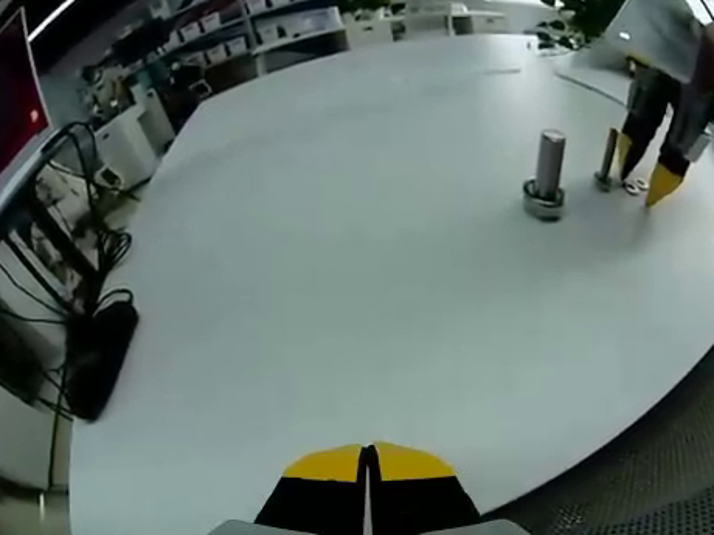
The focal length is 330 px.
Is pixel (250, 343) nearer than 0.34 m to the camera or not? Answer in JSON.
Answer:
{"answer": true}
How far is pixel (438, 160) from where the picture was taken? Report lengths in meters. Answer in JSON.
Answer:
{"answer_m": 0.308}
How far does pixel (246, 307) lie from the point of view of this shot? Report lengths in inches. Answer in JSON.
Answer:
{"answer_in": 8.9}
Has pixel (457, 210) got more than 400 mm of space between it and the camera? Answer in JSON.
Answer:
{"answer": false}
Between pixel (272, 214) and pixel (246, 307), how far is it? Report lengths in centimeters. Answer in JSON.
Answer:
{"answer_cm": 10.8}
